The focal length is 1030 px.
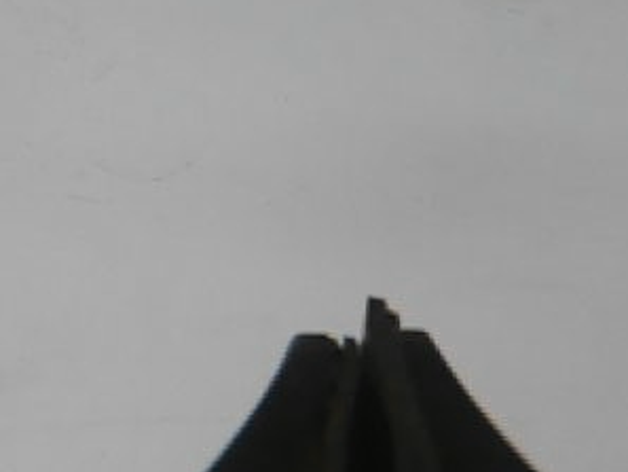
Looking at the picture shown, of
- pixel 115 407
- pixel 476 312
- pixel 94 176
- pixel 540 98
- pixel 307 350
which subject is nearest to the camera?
pixel 307 350

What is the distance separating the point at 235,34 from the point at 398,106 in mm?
76

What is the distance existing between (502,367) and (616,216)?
80 mm

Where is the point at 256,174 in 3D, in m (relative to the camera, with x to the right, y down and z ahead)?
(-0.022, -0.023, 0.393)

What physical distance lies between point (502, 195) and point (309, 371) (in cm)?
28.8

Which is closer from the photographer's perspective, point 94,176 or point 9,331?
point 9,331

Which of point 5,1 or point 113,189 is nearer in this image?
point 113,189

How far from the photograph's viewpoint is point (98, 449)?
1.095ft

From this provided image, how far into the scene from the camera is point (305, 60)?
426 mm

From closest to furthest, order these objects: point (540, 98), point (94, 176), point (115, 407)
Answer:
point (115, 407) → point (94, 176) → point (540, 98)

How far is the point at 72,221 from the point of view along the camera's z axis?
0.378m

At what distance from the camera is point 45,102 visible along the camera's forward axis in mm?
407

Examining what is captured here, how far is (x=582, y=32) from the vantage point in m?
0.441

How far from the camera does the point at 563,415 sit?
345 mm

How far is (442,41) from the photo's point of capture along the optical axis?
1.426 feet

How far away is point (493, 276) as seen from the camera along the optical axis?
373 millimetres

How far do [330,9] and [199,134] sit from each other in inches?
3.44

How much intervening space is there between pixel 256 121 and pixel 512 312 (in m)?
0.124

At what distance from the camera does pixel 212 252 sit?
37.4 centimetres

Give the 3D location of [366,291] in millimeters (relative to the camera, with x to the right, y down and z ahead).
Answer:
(19, 19, 368)

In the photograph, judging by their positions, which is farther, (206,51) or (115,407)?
(206,51)

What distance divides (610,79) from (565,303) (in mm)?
112

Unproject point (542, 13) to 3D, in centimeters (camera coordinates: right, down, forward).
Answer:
(10.0, -9.7, 44.6)
